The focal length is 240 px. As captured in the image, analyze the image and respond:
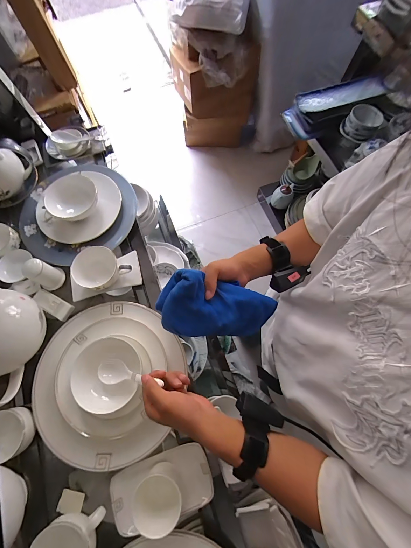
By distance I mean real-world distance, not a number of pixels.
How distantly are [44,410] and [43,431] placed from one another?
0.033m

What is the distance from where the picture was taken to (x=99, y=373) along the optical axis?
1.315 feet

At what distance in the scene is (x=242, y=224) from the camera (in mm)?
1609

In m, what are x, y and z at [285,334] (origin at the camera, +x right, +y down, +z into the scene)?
(0.142, 0.107, 0.425)

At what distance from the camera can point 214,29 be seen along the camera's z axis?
1.194 metres

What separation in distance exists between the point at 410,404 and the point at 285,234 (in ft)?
1.029

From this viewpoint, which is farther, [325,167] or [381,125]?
[325,167]

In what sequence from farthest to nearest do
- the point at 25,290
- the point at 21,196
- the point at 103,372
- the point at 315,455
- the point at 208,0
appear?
1. the point at 208,0
2. the point at 21,196
3. the point at 25,290
4. the point at 103,372
5. the point at 315,455

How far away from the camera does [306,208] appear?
45.2cm

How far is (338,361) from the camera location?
28.9 centimetres

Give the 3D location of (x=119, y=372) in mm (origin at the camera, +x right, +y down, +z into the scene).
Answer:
(-149, 170, 412)

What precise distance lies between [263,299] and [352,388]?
0.610ft

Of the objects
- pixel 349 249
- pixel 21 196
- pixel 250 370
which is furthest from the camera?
pixel 250 370

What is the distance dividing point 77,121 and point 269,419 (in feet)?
3.757

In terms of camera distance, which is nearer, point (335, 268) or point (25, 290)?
point (335, 268)

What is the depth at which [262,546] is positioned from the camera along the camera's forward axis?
49.7 cm

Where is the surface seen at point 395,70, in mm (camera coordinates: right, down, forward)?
(848, -905, 1059)

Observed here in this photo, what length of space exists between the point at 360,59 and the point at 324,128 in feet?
1.122

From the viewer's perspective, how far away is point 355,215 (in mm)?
306

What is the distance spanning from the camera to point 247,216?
5.352 feet

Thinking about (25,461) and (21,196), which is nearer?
(25,461)

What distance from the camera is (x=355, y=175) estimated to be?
34.4 cm

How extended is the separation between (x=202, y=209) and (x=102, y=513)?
6.712ft
